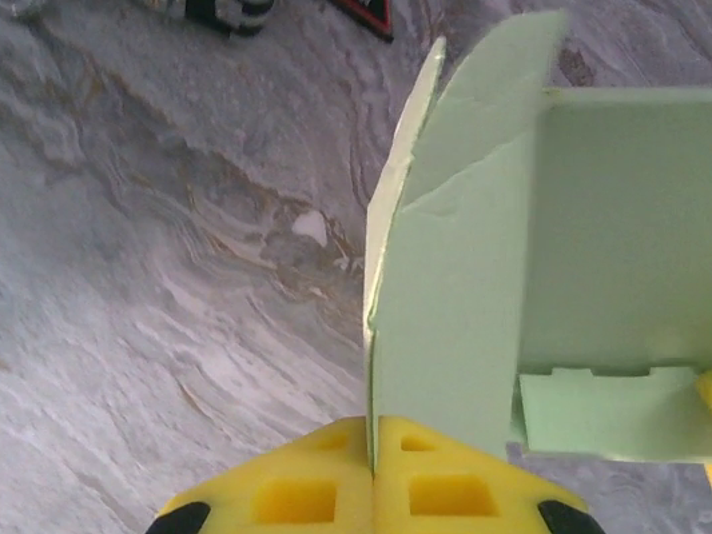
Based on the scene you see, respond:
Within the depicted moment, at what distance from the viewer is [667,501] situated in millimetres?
367

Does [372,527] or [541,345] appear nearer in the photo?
[372,527]

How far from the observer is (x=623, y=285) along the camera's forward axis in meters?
0.209

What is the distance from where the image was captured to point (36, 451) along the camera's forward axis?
9.60 inches

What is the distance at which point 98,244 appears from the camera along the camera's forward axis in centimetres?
26.2

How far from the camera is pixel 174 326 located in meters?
0.270

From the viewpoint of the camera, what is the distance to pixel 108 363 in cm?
25.8

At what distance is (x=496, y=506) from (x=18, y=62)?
0.299 metres

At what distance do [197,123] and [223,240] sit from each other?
0.066 meters

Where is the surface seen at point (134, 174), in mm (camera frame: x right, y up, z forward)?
(-115, 48, 271)

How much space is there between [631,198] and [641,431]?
9.9 centimetres

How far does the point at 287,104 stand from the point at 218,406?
0.172 m

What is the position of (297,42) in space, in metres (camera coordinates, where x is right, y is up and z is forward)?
(-0.035, 0.135, 0.310)

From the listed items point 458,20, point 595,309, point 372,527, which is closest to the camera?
point 372,527

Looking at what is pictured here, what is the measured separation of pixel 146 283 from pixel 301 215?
0.296 ft

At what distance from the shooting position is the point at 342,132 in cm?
31.4

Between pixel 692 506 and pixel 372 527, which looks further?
pixel 692 506

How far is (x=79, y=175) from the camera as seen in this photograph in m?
0.262

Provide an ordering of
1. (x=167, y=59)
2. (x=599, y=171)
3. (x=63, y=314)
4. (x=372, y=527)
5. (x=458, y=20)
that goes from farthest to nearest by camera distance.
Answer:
(x=458, y=20)
(x=167, y=59)
(x=63, y=314)
(x=599, y=171)
(x=372, y=527)

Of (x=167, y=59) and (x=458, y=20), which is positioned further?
(x=458, y=20)

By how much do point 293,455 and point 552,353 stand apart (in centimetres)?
17.6

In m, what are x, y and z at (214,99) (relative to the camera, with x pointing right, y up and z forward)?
(-0.079, 0.093, 0.290)

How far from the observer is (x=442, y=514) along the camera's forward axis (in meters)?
0.072
